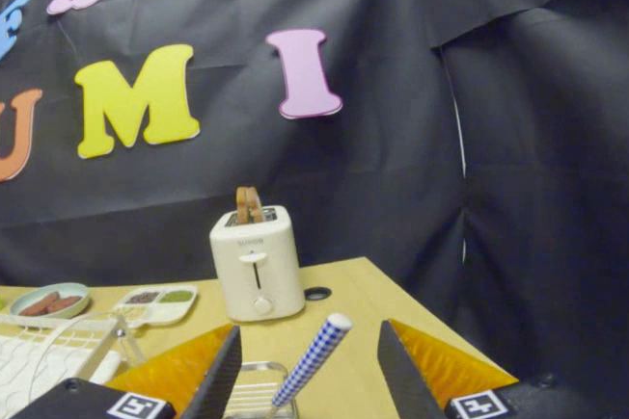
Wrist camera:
Operator: How wide is the white toaster from the gripper's point of view?
A) 7 inches
B) 11 inches
C) 5 inches
D) 3 inches
Robot: C
Operator: Give me the depth of the white toaster.
A) 9 inches
B) 16 inches
C) 5 inches
Robot: B
